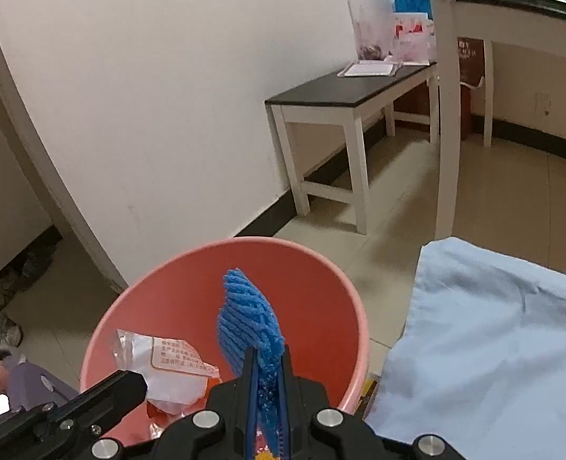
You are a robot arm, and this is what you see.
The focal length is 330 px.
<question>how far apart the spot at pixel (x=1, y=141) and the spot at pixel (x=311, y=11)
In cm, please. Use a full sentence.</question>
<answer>In the real scene, the spot at pixel (x=1, y=141) and the spot at pixel (x=311, y=11) are separated by 158.7 cm, point to point.</answer>
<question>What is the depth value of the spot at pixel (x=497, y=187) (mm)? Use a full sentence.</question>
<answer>From the lens, the spot at pixel (x=497, y=187) is about 1145 mm away.</answer>
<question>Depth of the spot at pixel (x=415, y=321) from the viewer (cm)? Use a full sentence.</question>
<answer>The spot at pixel (x=415, y=321) sits 22.4 cm from the camera.</answer>
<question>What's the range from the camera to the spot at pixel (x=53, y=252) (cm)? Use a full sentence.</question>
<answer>The distance between the lens and the spot at pixel (x=53, y=252) is 148.2 cm.</answer>
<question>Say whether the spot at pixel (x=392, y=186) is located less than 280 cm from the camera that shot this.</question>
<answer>Yes</answer>
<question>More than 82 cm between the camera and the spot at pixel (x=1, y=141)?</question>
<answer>Yes</answer>
